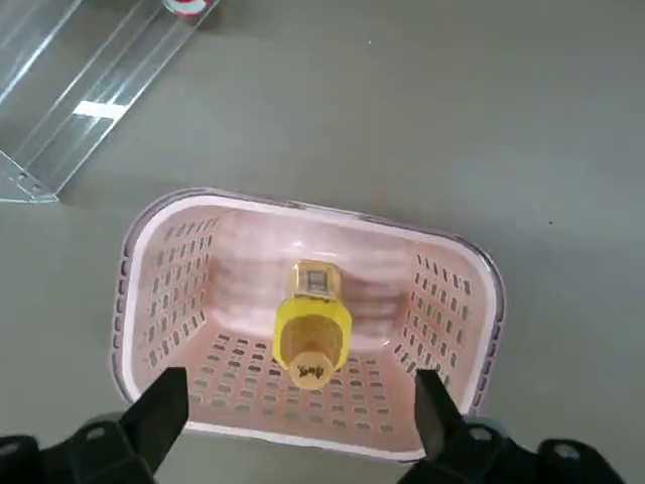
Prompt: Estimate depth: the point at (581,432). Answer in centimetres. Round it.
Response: ~52cm

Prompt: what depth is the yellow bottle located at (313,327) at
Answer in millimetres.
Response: ~288mm

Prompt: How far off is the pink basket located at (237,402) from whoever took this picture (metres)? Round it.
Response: ~0.36m

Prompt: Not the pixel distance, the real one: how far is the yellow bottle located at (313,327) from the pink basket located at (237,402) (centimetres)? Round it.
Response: ~13cm

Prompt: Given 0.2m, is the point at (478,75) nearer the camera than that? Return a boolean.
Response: False

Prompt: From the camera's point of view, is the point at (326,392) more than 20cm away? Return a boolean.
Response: True

